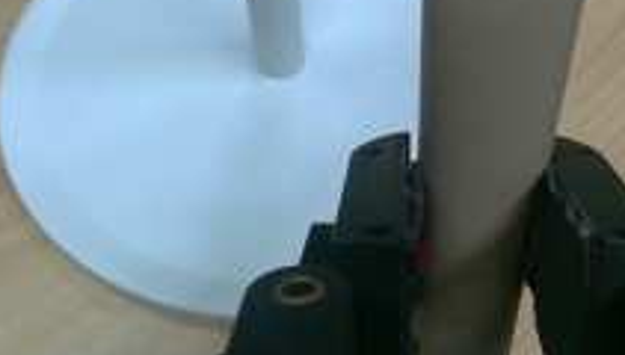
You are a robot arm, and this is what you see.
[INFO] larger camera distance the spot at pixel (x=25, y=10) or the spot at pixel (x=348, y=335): spot at pixel (x=25, y=10)
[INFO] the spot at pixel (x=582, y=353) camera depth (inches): 3.0
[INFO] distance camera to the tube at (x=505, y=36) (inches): 2.9
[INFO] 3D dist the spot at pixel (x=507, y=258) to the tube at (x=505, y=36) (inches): 1.4
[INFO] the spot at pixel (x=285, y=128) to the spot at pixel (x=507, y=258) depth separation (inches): 6.0
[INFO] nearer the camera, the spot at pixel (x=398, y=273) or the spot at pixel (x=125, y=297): spot at pixel (x=398, y=273)
